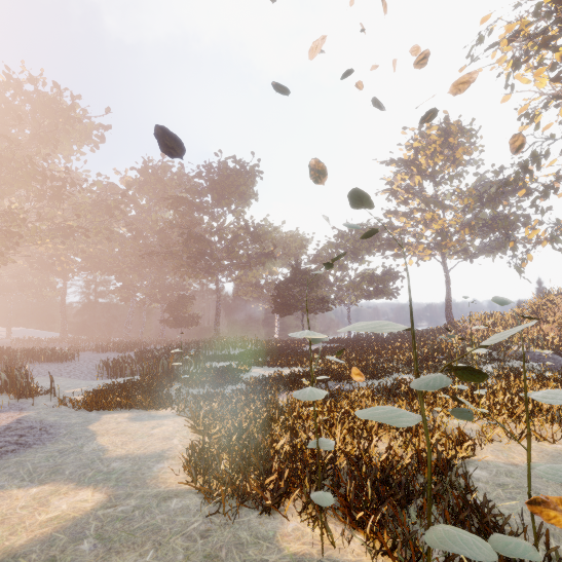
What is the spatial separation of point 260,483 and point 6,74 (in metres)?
48.6

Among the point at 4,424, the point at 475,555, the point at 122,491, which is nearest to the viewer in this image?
the point at 475,555

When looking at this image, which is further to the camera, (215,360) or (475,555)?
(215,360)

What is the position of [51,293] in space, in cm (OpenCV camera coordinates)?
(-4585, 252, 6334)

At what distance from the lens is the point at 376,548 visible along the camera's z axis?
3575 millimetres

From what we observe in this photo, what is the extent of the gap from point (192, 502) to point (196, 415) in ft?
14.5

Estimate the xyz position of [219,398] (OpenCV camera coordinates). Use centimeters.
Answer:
(-207, 389, 1076)

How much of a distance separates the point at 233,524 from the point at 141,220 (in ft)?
213

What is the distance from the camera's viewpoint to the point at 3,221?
97.7 feet

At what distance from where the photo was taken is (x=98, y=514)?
169 inches

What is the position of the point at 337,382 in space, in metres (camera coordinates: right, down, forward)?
(2.28, 4.20, 13.59)

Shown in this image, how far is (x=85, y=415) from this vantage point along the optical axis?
9.55 m

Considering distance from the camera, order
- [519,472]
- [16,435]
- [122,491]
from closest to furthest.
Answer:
[122,491] < [519,472] < [16,435]

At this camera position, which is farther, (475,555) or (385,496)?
(385,496)

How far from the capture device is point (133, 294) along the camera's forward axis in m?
62.3

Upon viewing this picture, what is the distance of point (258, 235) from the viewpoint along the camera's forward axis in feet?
142

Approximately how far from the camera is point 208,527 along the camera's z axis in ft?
13.0

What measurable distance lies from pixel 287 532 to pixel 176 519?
146 cm

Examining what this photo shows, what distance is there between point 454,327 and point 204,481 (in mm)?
37416

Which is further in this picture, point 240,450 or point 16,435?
point 16,435

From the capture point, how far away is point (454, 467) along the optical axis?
5182 millimetres

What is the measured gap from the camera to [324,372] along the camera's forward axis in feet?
47.8

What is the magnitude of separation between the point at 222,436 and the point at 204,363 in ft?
54.0
